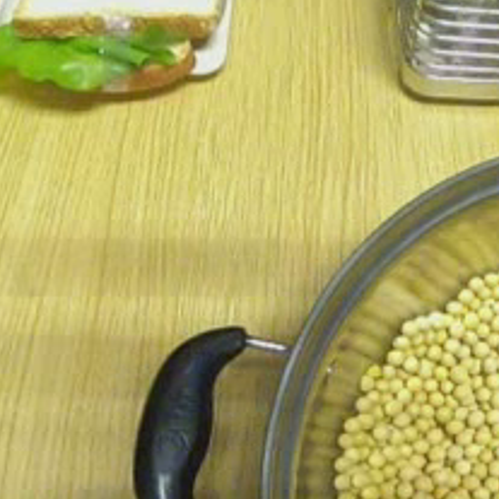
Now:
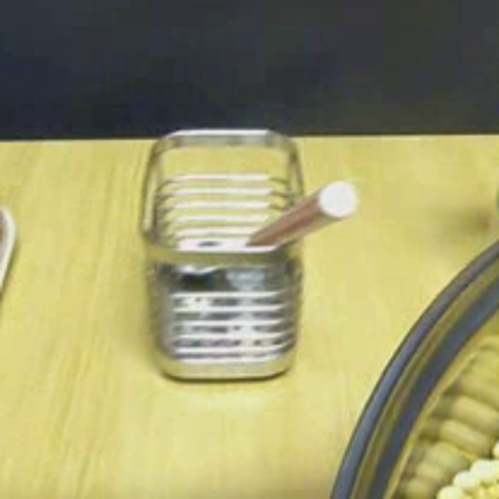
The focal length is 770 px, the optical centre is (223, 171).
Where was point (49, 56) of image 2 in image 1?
out of view
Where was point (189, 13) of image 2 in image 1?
out of view
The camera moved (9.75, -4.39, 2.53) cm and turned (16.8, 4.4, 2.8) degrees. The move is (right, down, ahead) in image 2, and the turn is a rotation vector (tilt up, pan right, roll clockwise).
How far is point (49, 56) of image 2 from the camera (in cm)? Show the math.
Same point in image 1: out of view, so can't triangulate
Estimated depth ~ 63.1 cm
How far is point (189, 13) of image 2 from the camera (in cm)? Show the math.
Same point in image 1: out of view, so can't triangulate
Estimated depth ~ 60.1 cm
